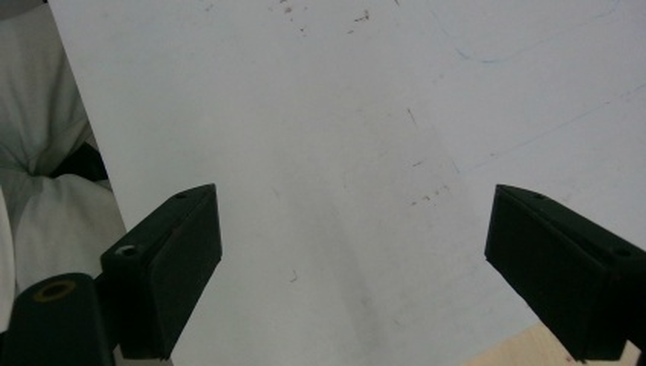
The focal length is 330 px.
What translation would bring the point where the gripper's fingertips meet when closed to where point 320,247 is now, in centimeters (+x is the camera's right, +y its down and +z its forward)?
(-1.0, 4.2, 13.6)

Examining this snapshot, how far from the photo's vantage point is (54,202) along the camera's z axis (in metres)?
0.385

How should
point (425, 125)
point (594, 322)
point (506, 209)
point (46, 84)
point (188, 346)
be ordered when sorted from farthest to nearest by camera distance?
point (46, 84)
point (425, 125)
point (188, 346)
point (506, 209)
point (594, 322)

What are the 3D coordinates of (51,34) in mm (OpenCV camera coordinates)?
(-341, -186, 413)

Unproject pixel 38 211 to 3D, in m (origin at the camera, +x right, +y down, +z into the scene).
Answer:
(-0.325, 0.033, 0.376)

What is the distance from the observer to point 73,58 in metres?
0.271

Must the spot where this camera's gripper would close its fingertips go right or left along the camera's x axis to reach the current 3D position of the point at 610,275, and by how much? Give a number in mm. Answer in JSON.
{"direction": "right", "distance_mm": 44}

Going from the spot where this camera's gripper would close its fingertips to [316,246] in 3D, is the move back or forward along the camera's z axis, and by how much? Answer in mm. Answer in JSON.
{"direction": "forward", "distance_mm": 136}

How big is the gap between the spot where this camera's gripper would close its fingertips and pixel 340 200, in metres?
0.143

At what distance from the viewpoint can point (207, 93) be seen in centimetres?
26.8

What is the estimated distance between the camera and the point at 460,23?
11.33 inches

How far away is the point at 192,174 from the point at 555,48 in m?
0.325

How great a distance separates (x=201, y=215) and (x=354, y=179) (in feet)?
0.600

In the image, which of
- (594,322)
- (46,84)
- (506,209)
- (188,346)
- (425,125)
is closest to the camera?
(594,322)

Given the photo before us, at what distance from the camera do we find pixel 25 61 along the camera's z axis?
1.320 feet

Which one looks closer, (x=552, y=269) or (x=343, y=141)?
(x=552, y=269)

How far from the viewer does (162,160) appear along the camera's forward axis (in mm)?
257

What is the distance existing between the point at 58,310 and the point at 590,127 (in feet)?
1.158

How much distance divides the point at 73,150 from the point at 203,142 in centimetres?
34.7

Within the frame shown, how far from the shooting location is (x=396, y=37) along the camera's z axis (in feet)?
0.929

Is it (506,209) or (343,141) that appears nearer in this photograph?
(506,209)

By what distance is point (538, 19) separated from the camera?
0.957 ft

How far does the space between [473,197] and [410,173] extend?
53mm

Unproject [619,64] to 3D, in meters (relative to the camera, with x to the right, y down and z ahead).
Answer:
(0.258, -0.102, 0.286)

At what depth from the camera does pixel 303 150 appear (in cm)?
26.2

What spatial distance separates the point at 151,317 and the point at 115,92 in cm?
26.2

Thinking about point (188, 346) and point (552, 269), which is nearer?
point (552, 269)
